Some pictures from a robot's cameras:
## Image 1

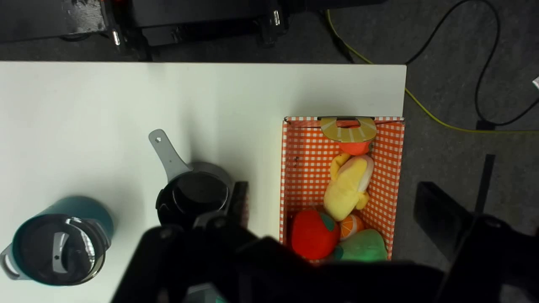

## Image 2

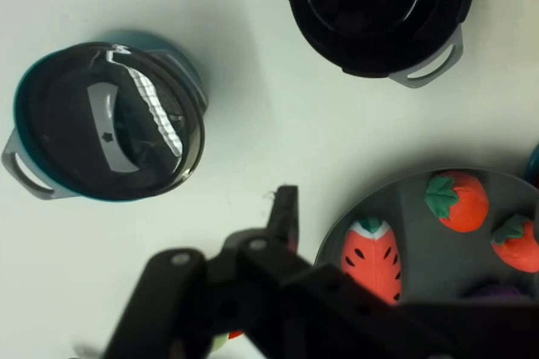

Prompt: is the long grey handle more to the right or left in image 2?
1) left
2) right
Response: 2) right

